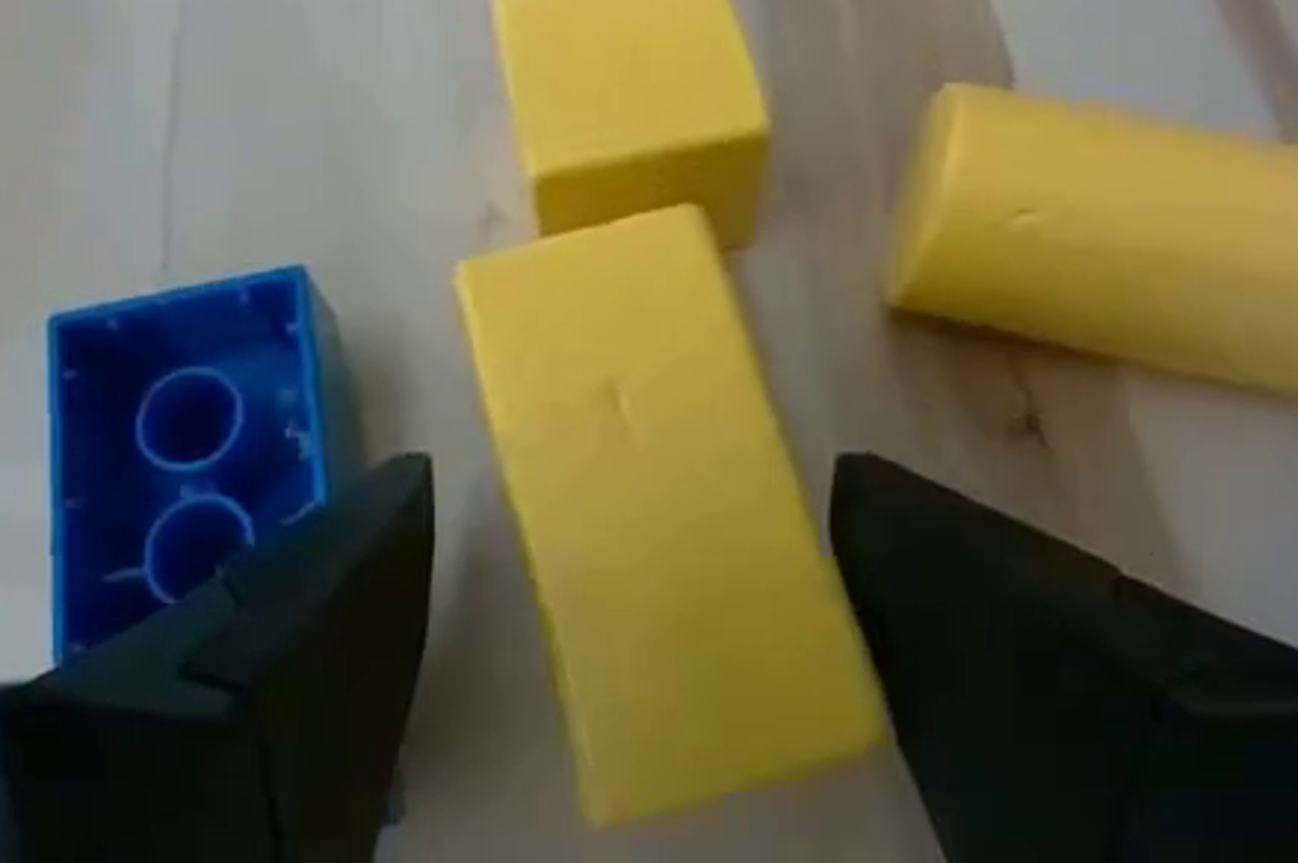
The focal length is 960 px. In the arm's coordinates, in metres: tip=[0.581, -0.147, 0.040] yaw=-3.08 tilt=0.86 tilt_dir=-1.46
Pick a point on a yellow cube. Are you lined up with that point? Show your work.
Yellow cube: at (622, 81)
Going straight down, the gripper lands at: (632, 507)
Gap right in the image ~ 0.001 m
Gap up in the image ~ 0.049 m
Image right, in the arm's axes = (cos(yaw), sin(yaw)) = (cos(-3.08), sin(-3.08)) = (-0.998, -0.062)
Image up, in the arm's axes = (-sin(yaw), cos(yaw)) = (0.062, -0.998)
Move = gap right * image right + gap up * image up = 0.001 * (-0.998, -0.062) + 0.049 * (0.062, -0.998) = (0.002, -0.049) m
New position = tip + move = (0.581, -0.147) + (0.002, -0.049) = (0.583, -0.196) m
Length of the move = sqrt(0.002**2 + (-0.049)**2) = 0.049 m
Lined up (within 0.02 m)? 0.049 >= 0.02, so no
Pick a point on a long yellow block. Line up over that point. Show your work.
Long yellow block: at (669, 509)
Going straight down, the gripper lands at: (632, 507)
Gap right in the image ~ 0.004 m
Gap up in the image ~ -0.005 m
Image right, in the arm's axes = (cos(yaw), sin(yaw)) = (cos(-3.08), sin(-3.08)) = (-0.998, -0.062)
Image up, in the arm's axes = (-sin(yaw), cos(yaw)) = (0.062, -0.998)
Move = gap right * image right + gap up * image up = 0.004 * (-0.998, -0.062) + (-0.005) * (0.062, -0.998) = (-0.004, 0.005) m
New position = tip + move = (0.581, -0.147) + (-0.004, 0.005) = (0.577, -0.142) m
Length of the move = sqrt((-0.004)**2 + 0.005**2) = 0.006 m
Lined up before moving (within 0.02 m)? 0.006 < 0.02, so yes
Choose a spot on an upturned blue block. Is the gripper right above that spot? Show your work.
Upturned blue block: at (181, 438)
Going straight down, the gripper lands at: (632, 507)
Gap right in the image ~ -0.055 m
Gap up in the image ~ 0.010 m
Image right, in the arm's axes = (cos(yaw), sin(yaw)) = (cos(-3.08), sin(-3.08)) = (-0.998, -0.062)
Image up, in the arm's axes = (-sin(yaw), cos(yaw)) = (0.062, -0.998)
Move = gap right * image right + gap up * image up = -0.055 * (-0.998, -0.062) + 0.010 * (0.062, -0.998) = (0.056, -0.007) m
New position = tip + move = (0.581, -0.147) + (0.056, -0.007) = (0.637, -0.154) m
Length of the move = sqrt(0.056**2 + (-0.007)**2) = 0.056 m
Lined up (within 0.02 m)? 0.056 >= 0.02, so no
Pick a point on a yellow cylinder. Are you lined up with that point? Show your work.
Yellow cylinder: at (1154, 243)
Going straight down, the gripper lands at: (632, 507)
Gap right in the image ~ 0.063 m
Gap up in the image ~ 0.027 m
Image right, in the arm's axes = (cos(yaw), sin(yaw)) = (cos(-3.08), sin(-3.08)) = (-0.998, -0.062)
Image up, in the arm's axes = (-sin(yaw), cos(yaw)) = (0.062, -0.998)
Move = gap right * image right + gap up * image up = 0.063 * (-0.998, -0.062) + 0.027 * (0.062, -0.998) = (-0.061, -0.031) m
New position = tip + move = (0.581, -0.147) + (-0.061, -0.031) = (0.520, -0.178) m
Length of the move = sqrt((-0.061)**2 + (-0.031)**2) = 0.068 m
Lined up (within 0.02 m)? 0.068 >= 0.02, so no
